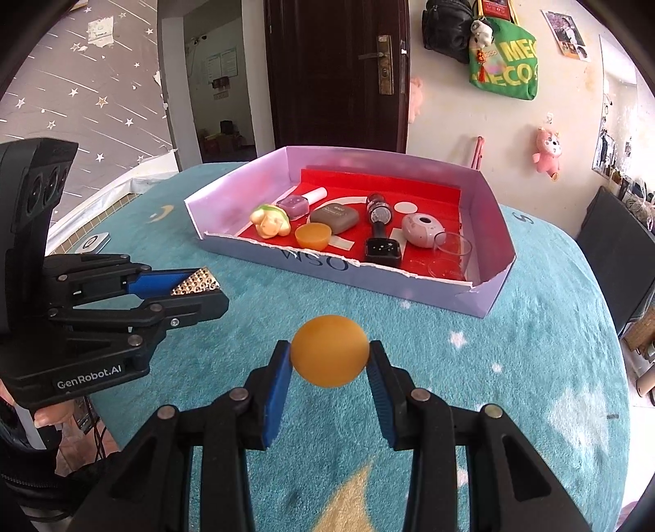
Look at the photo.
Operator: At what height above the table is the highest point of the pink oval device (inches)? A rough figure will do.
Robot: 1 inch.
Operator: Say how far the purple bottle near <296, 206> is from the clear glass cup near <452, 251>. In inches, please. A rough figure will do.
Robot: 8 inches.
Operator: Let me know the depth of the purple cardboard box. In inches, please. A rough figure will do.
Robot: 11 inches.
